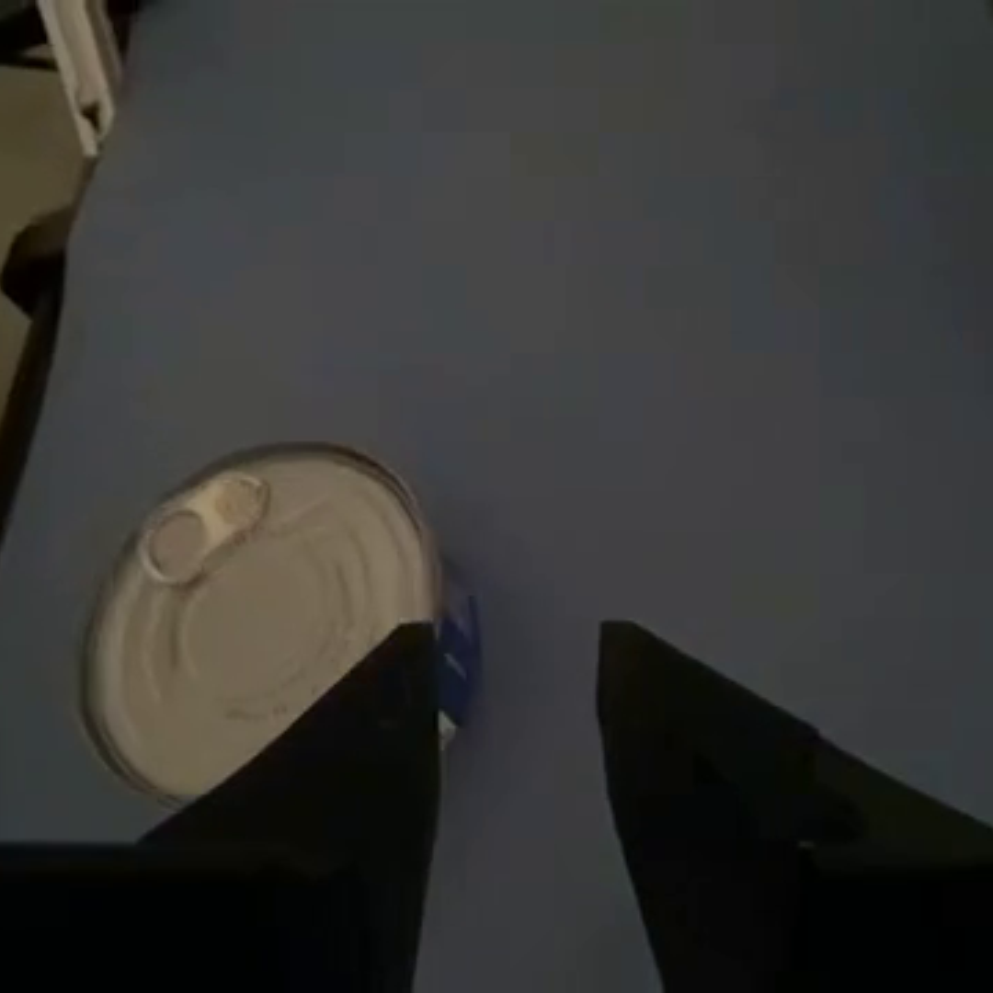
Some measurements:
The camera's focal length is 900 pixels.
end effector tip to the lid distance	9.6 centimetres
